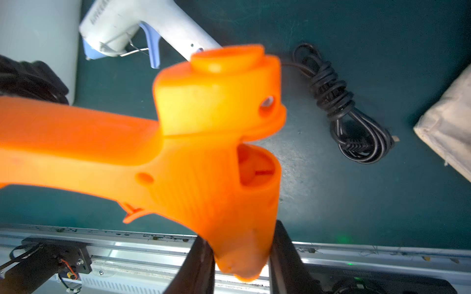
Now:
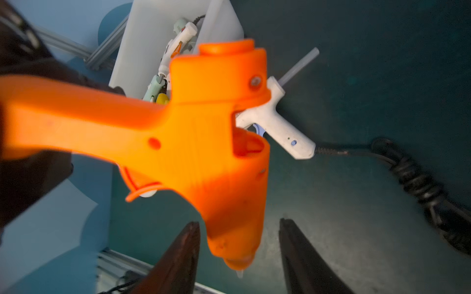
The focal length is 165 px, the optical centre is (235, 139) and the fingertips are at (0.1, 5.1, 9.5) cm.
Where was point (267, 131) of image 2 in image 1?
[162, 34]
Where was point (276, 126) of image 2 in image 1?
[173, 24]
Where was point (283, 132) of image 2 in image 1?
[184, 34]
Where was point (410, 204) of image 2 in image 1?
[319, 117]
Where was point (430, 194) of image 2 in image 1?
[340, 105]
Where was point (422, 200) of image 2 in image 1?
[330, 114]
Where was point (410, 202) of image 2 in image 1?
[320, 115]
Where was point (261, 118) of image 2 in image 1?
[149, 12]
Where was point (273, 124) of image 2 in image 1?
[168, 21]
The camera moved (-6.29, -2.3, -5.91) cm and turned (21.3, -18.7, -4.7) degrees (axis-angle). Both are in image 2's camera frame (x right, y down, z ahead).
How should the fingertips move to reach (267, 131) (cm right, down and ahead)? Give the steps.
In image 1: (162, 34)
Lens distortion: small
With the camera's turn undone = (162, 34) rotated by (-21.3, 18.7, 4.7) degrees = (231, 108)
Shift in x = 231 - 267 = -36 px
Pixels from centre = 231 - 235 = -4 px
Depth = (focal length * move right - pixels from centre * move ahead) / shift = (165 * (-6.29) - (-4) * (-5.91)) / (-36) = (-1037.85 - 23.64) / (-36) = -1061.49 / (-36) = 29.5 cm
Right of the camera = (x - centre x) * depth / focal length = (267 - 235) * 29.5 / 165 = 5.7 cm
Down from the camera = (y - centre y) * depth / focal length = (131 - 139) * 29.5 / 165 = -1.4 cm
From the fingertips = (right, down, depth) - fingertips = (5.7, -1.4, 29.5) - (0.1, 5.1, 9.5) = (5.6, -6.5, 20.0) cm
Would the fingertips close on that exact spot? no
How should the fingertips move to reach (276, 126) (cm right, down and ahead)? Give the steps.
In image 1: (173, 24)
Lens distortion: small
With the camera's turn undone = (173, 24) rotated by (-21.3, 18.7, 4.7) degrees = (240, 101)
Shift in x = 240 - 276 = -36 px
Pixels from centre = 240 - 235 = 5 px
Depth = (focal length * move right - pixels from centre * move ahead) / shift = (165 * (-6.29) - 5 * (-5.91)) / (-36) = (-1037.85 - (-29.55)) / (-36) = -1008.3 / (-36) = 28.0 cm
Right of the camera = (x - centre x) * depth / focal length = (276 - 235) * 28.0 / 165 = 7.0 cm
Down from the camera = (y - centre y) * depth / focal length = (126 - 139) * 28.0 / 165 = -2.2 cm
From the fingertips = (right, down, depth) - fingertips = (7.0, -2.2, 28.0) - (0.1, 5.1, 9.5) = (6.9, -7.3, 18.5) cm
Would the fingertips close on that exact spot? no
